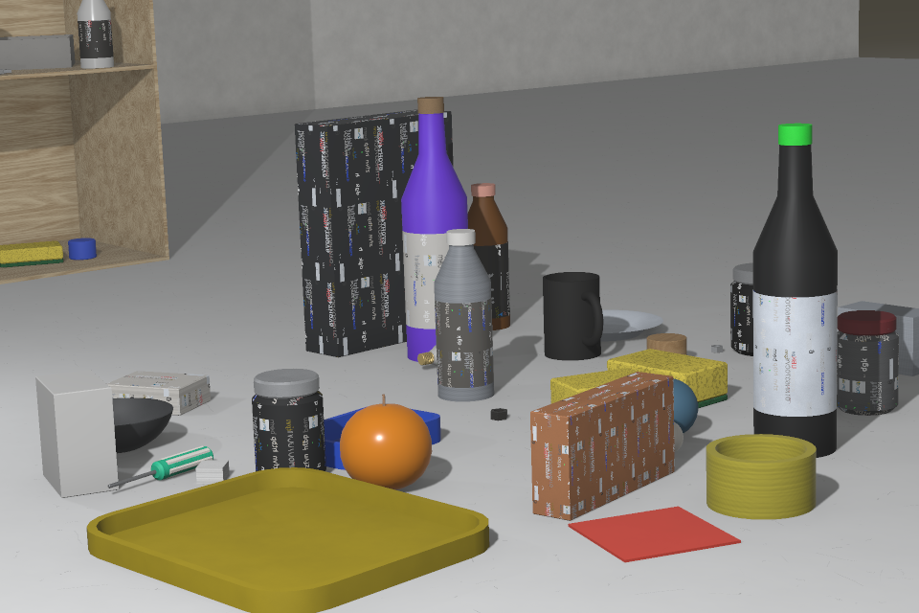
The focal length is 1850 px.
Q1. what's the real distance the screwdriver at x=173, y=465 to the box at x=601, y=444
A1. ~0.40 m

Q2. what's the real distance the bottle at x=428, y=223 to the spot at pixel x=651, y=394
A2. ~0.55 m

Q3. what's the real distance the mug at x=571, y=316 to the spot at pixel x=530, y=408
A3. ~0.23 m

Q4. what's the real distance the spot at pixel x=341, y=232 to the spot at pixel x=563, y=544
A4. ~0.77 m

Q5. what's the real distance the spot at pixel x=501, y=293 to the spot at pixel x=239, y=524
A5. ~0.81 m

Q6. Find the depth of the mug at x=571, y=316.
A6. ~2.11 m

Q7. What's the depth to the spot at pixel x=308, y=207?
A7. ~2.17 m

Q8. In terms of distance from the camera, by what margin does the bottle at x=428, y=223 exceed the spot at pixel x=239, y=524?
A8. ~0.56 m

